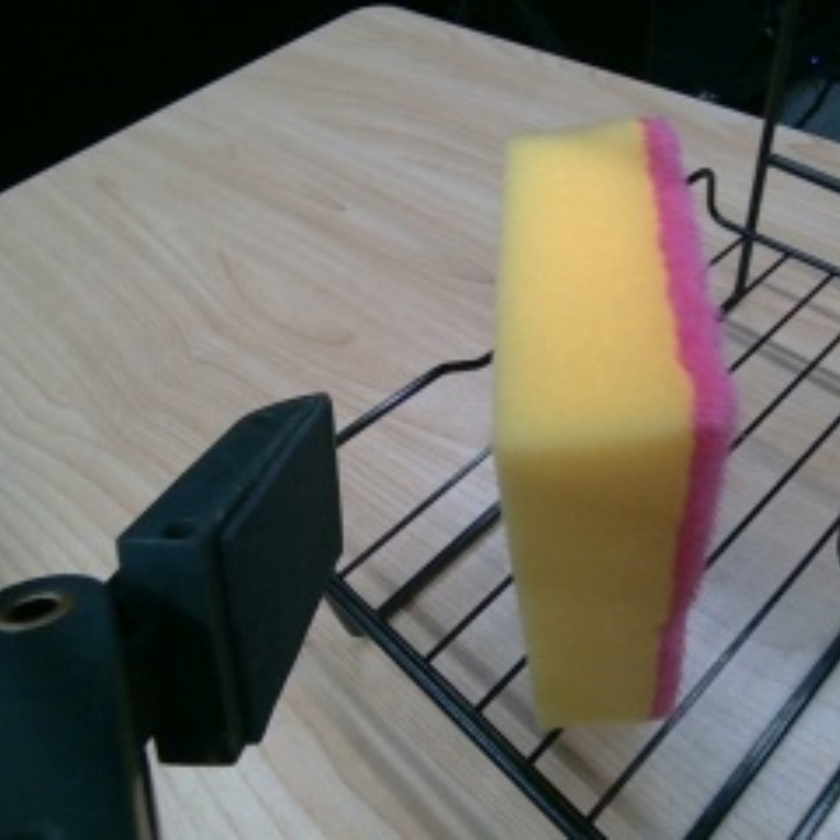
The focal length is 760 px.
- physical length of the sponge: 0.119 m
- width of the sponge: 0.028 m
